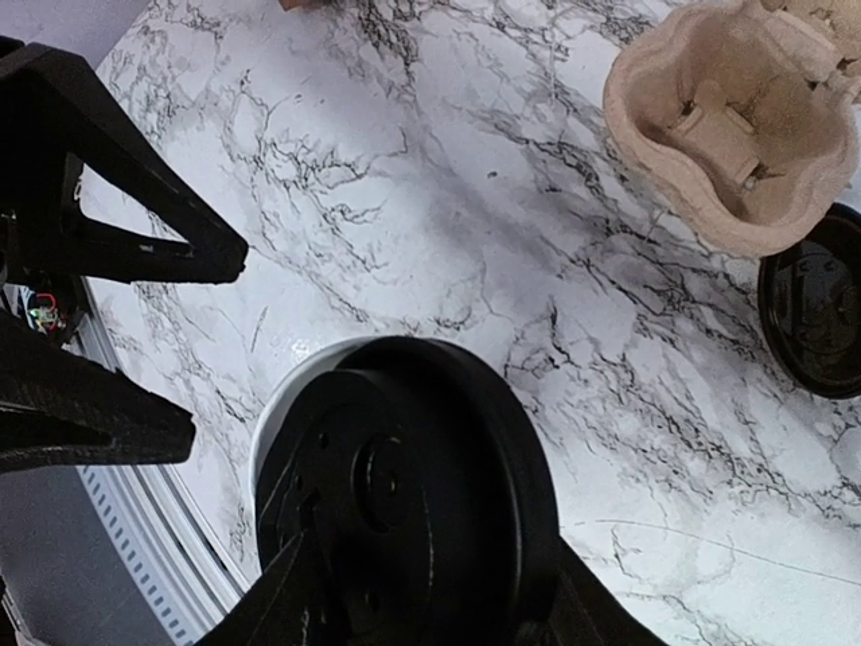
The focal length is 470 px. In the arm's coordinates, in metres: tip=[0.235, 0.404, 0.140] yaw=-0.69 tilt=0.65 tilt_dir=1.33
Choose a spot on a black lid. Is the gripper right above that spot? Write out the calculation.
Black lid: at (811, 281)
Spot straight below the gripper: (424, 554)
Gap right in the picture ≈ 0.158 m
Gap up in the picture ≈ 0.075 m
Picture right, in the arm's axes = (cos(yaw), sin(yaw)) = (cos(-0.69), sin(-0.69)) = (0.771, -0.637)
Picture up, in the arm's axes = (-sin(yaw), cos(yaw)) = (0.637, 0.771)
Move = gap right * picture right + gap up * picture up = 0.158 * (0.771, -0.637) + 0.075 * (0.637, 0.771) = (0.170, -0.043) m
New position = tip + move = (0.235, 0.404) + (0.170, -0.043) = (0.405, 0.361) m
Distance to move = sqrt(0.170^2 + (-0.043)^2) = 0.175 m
Lined up (within 0.02 m)? 0.175 >= 0.02, so no
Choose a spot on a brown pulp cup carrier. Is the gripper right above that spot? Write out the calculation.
Brown pulp cup carrier: at (728, 101)
Spot straight below the gripper: (424, 554)
Gap right in the picture ≈ 0.126 m
Gap up in the picture ≈ 0.166 m
Picture right, in the arm's axes = (cos(yaw), sin(yaw)) = (cos(-0.69), sin(-0.69)) = (0.771, -0.637)
Picture up, in the arm's axes = (-sin(yaw), cos(yaw)) = (0.637, 0.771)
Move = gap right * picture right + gap up * picture up = 0.126 * (0.771, -0.637) + 0.166 * (0.637, 0.771) = (0.203, 0.048) m
New position = tip + move = (0.235, 0.404) + (0.203, 0.048) = (0.438, 0.452) m
Distance to move = sqrt(0.203^2 + 0.048^2) = 0.209 m
Lined up (within 0.02 m)? 0.209 >= 0.02, so no
